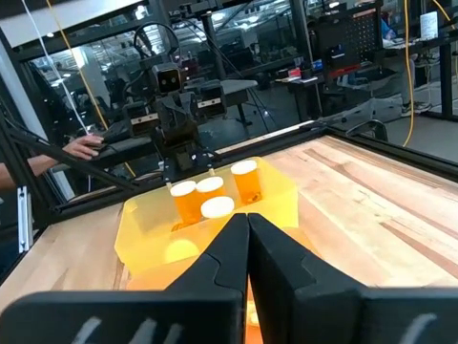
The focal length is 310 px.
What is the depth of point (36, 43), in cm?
306.4
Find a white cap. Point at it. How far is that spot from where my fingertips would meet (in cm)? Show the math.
Where the fingertips would meet: pixel (250, 224), depth ≈ 10.9 cm
White cap: pixel (218, 206), depth ≈ 40.7 cm
Ahead = object depth - fingertip depth = 40.7 - 10.9 = 29.8 cm
Right of the fingertips ≈ -1.4 cm
Down from the fingertips ≈ 2.7 cm
Straight-line distance = sqrt(ahead^2 + right^2 + down^2) = sqrt(29.8^2 + (-1.4)^2 + 2.7^2) = 30.0 cm
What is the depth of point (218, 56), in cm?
149.2
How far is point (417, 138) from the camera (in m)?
2.564
